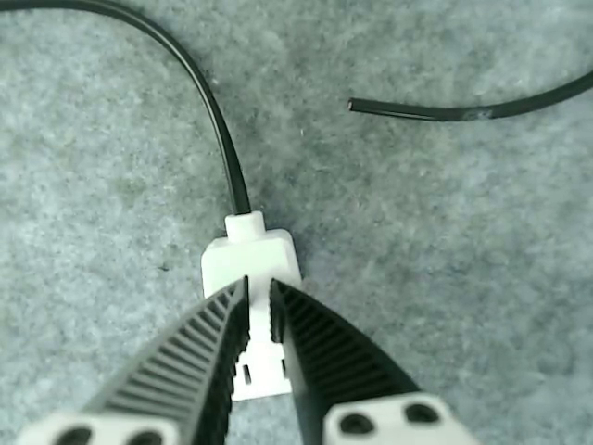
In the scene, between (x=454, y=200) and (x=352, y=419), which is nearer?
(x=352, y=419)

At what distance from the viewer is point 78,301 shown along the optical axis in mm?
132

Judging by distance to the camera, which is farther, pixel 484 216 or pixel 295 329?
pixel 484 216

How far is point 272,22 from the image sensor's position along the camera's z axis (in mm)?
112

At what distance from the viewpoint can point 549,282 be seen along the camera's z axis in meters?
0.127

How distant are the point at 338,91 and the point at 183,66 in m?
0.042

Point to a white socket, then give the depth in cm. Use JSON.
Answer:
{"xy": [251, 259], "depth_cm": 12.2}

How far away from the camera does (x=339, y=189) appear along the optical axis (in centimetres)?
12.2

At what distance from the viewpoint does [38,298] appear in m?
0.132

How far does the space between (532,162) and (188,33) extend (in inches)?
4.00

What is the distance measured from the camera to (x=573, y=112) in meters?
0.116

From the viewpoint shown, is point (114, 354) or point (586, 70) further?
point (114, 354)

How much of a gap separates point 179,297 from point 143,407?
2.28 inches

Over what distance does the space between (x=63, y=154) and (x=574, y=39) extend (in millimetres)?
145

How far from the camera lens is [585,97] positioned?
0.116m

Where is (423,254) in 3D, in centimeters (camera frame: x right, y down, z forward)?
(3.8, 1.0, 12.6)

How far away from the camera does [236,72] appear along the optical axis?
0.378ft

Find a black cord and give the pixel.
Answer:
(209, 103)

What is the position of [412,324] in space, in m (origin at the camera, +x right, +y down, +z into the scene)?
(0.036, 0.032, 0.131)
